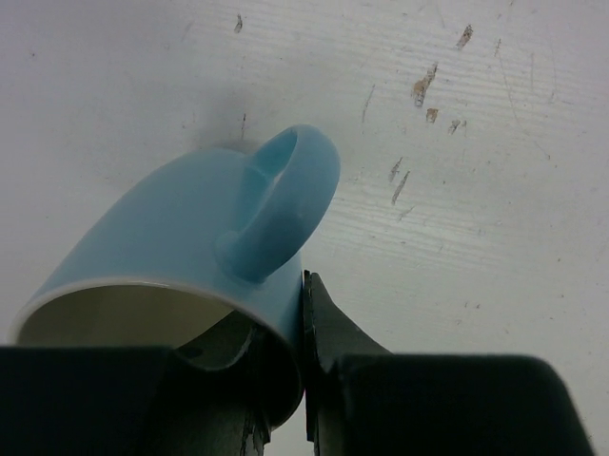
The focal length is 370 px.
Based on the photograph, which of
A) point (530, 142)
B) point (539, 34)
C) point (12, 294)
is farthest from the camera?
point (12, 294)

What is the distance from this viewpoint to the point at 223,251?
102mm

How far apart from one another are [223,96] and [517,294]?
0.212 m

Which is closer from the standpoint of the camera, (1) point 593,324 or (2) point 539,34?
(2) point 539,34

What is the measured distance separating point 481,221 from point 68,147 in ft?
0.774

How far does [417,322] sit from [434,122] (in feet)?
0.427

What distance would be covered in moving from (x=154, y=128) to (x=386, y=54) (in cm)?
12.5

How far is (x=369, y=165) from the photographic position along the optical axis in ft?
0.659

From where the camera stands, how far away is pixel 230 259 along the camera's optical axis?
102mm

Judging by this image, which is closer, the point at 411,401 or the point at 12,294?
the point at 411,401

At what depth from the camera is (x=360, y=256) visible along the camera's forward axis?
226mm

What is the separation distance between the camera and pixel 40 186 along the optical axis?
0.700 ft

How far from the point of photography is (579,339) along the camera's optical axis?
249 millimetres

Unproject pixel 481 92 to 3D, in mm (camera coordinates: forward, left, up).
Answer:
(183, -85, 69)

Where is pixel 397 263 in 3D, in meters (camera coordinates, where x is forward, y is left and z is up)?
(0.227, -0.053, -0.020)

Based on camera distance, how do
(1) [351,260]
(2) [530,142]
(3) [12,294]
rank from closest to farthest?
(2) [530,142], (1) [351,260], (3) [12,294]

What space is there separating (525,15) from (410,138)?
73 mm

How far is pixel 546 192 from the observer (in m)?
0.204

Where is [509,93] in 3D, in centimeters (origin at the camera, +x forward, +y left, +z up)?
(18.3, -9.9, 6.8)

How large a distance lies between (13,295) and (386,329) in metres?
0.254

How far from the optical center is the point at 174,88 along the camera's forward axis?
0.187 meters

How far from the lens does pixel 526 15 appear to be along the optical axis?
6.61 inches

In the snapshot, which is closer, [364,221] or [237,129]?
[237,129]
